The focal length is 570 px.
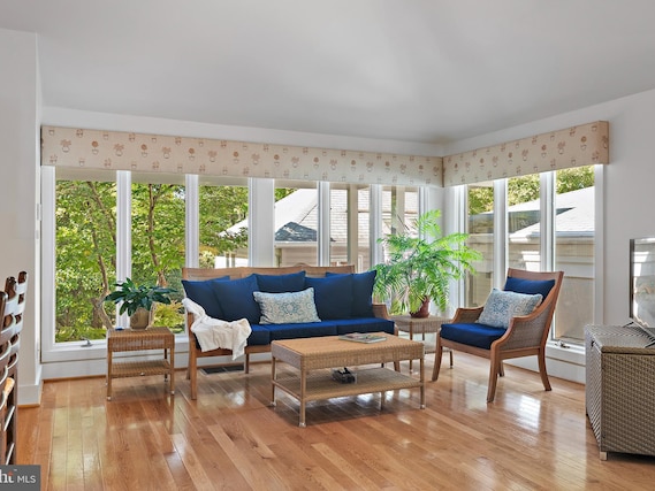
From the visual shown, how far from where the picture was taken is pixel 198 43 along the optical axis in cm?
372

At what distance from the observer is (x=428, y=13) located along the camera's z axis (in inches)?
131

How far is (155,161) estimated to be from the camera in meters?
5.37

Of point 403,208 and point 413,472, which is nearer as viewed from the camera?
point 413,472

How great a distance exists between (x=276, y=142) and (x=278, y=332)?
85.8 inches

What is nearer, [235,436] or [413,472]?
[413,472]

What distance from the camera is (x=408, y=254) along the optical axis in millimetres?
6568

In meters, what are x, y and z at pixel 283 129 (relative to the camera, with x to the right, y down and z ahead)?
(-0.45, -1.20, 5.92)

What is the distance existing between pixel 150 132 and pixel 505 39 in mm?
3300

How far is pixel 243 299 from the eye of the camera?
5018 mm

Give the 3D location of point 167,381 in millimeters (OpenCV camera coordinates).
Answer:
(-1383, 1174, 4950)

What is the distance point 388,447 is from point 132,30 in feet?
9.67

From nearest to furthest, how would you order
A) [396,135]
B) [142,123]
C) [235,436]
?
[235,436], [142,123], [396,135]

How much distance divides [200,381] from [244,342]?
758 mm

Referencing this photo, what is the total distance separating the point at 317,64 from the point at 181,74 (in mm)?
1029

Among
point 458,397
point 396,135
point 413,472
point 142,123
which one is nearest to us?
point 413,472

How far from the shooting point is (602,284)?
4763mm

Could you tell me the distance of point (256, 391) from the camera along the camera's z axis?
4627 mm

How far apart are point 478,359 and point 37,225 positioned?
4231 millimetres

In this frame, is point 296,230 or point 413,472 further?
point 296,230

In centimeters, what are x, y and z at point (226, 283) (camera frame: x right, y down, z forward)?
(-89, 33, 503)

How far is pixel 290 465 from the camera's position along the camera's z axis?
305cm

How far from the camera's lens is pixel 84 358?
511 centimetres
